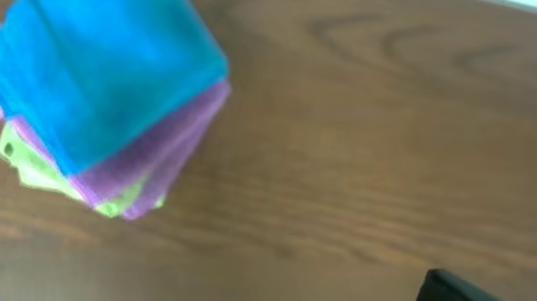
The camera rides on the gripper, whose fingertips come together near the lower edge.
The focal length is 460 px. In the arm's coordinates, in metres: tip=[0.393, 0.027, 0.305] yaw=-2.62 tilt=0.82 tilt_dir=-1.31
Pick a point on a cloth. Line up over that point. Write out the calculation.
Cloth: pixel (101, 56)
Spot straight below the gripper: (100, 284)
Gap right in the image: about -0.019 m
Gap up in the image: about 0.151 m
Image right, in the arm's axes = (cos(yaw), sin(yaw)) = (cos(-2.62), sin(-2.62)) = (-0.867, -0.498)
Image up, in the arm's axes = (-sin(yaw), cos(yaw)) = (0.498, -0.867)
Move = gap right * image right + gap up * image up = -0.019 * (-0.867, -0.498) + 0.151 * (0.498, -0.867) = (0.092, -0.121) m
New position = tip + move = (0.393, 0.027) + (0.092, -0.121) = (0.485, -0.094) m
Length of the move = sqrt(0.092^2 + (-0.121)^2) = 0.152 m
Lined up before the move (within 0.02 m)? 0.152 >= 0.02, so no
